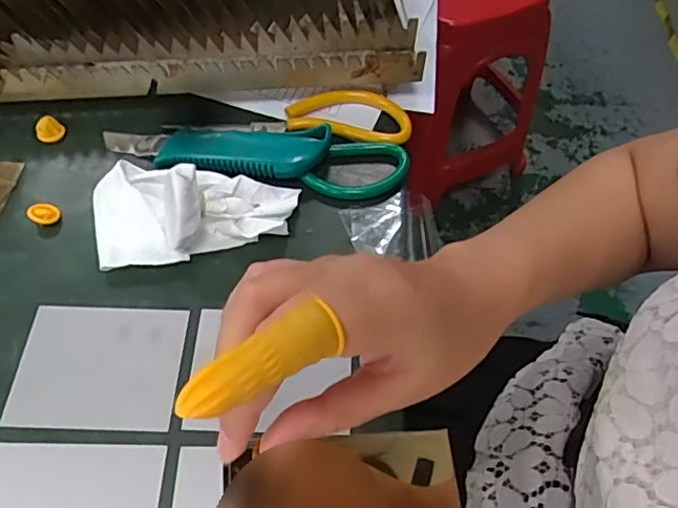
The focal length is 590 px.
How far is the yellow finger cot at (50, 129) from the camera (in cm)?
46.6
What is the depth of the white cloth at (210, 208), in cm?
40.9
